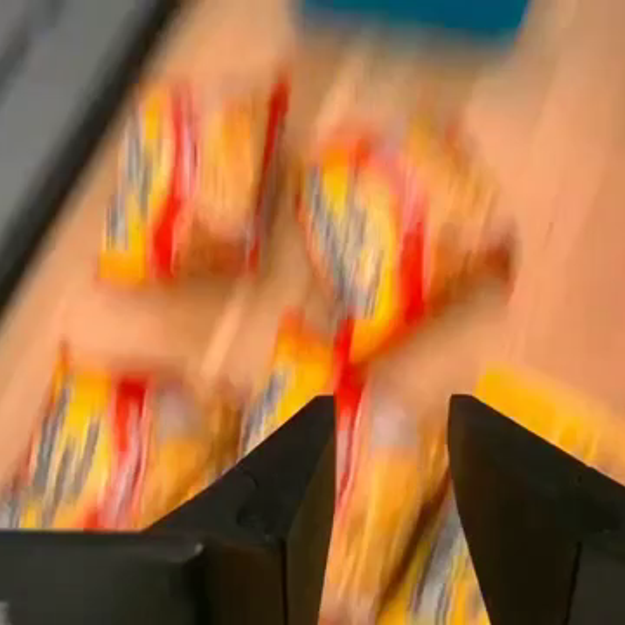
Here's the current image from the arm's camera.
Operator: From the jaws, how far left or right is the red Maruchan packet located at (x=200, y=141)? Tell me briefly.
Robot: 92 mm left, more or less.
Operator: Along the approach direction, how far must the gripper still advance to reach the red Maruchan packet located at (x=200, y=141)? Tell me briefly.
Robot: Roughly 247 mm ahead of the tips.
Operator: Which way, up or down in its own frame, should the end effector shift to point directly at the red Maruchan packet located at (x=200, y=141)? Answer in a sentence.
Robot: Go up.
